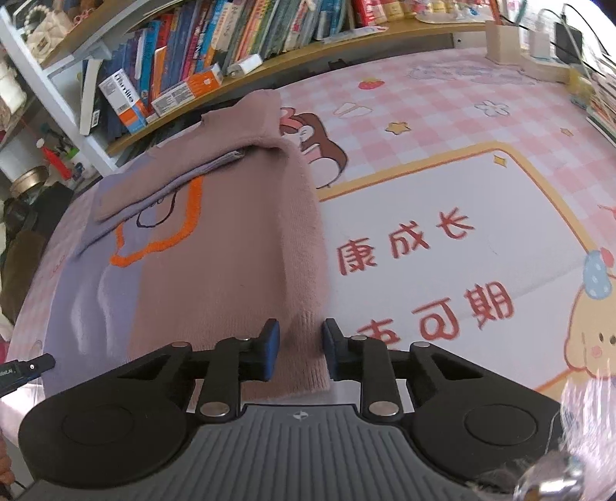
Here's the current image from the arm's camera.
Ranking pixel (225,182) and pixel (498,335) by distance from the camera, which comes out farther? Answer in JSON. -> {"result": "pixel (225,182)"}
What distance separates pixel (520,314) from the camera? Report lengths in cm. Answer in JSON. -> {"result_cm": 12.8}
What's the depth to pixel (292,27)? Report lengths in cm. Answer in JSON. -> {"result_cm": 41.6}
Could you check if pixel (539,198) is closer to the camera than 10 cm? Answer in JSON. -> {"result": false}
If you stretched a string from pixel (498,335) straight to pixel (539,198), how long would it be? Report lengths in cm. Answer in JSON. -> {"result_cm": 12.0}
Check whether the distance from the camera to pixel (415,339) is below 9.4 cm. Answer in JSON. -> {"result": false}
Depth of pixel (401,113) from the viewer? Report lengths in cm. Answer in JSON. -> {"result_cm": 27.5}
